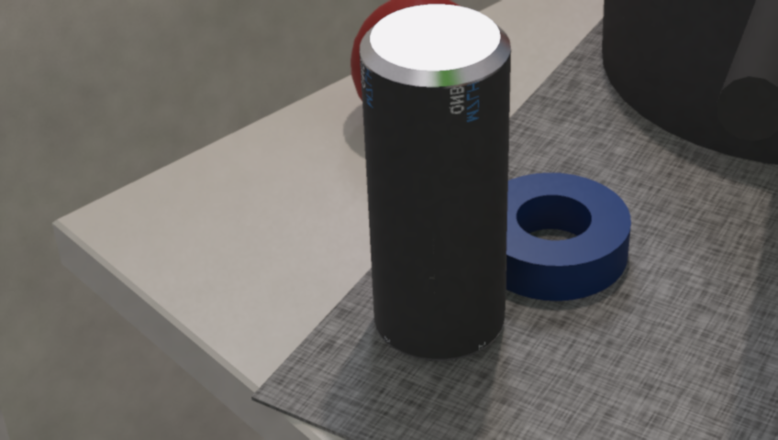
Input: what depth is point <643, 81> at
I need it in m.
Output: 0.668
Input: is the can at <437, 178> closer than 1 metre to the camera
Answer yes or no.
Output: Yes.
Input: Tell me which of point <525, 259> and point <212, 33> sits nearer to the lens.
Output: point <525, 259>
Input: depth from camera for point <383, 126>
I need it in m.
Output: 0.483
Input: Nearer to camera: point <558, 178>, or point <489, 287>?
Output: point <489, 287>
